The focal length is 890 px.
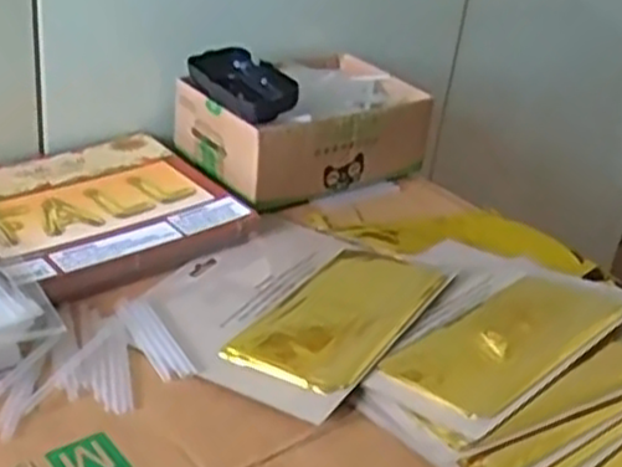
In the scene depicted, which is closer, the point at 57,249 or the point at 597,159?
the point at 57,249

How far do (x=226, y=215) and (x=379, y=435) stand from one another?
23.3cm

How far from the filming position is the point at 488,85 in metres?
1.513

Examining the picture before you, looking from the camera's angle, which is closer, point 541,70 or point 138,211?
point 138,211

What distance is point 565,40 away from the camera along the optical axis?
138.7 centimetres

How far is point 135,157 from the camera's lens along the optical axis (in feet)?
2.363

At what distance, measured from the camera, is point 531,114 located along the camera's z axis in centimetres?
152.3

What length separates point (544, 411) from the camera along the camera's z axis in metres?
0.503

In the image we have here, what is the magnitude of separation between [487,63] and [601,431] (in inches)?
42.16

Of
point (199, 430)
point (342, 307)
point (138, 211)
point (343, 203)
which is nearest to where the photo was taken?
point (199, 430)

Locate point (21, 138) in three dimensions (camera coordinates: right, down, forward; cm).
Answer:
(-24.9, -8.2, 75.9)

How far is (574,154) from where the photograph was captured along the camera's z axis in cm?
153.9

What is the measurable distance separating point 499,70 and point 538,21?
0.124 m

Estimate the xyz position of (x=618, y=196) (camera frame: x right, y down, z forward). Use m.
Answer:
(0.529, -0.063, 1.533)

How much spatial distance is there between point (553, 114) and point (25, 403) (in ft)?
3.959

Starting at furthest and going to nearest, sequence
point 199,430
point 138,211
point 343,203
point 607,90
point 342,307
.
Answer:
point 607,90 > point 343,203 > point 138,211 > point 342,307 > point 199,430

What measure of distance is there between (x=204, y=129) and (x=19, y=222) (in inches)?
6.90

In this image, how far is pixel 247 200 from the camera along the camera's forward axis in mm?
685

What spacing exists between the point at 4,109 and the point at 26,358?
32.2 centimetres

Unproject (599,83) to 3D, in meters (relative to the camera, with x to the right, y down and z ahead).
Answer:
(0.459, -0.238, 1.421)

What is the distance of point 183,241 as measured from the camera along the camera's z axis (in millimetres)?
620

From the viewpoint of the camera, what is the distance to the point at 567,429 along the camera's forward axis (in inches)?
19.22

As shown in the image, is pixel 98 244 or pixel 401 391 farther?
pixel 98 244
